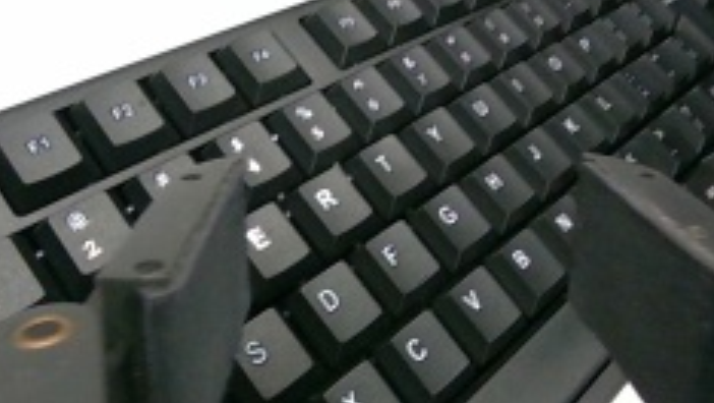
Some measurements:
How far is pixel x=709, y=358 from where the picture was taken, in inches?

Somewhere near 3.0 in.

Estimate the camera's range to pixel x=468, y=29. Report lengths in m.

I'd estimate 0.197 m.

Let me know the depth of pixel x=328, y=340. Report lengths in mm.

It's 135 mm away.

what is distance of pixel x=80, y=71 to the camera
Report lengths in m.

Around 0.171 m.

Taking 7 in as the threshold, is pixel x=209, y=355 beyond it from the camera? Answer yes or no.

no

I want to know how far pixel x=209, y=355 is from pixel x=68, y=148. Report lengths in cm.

My estimate is 7.2 cm.

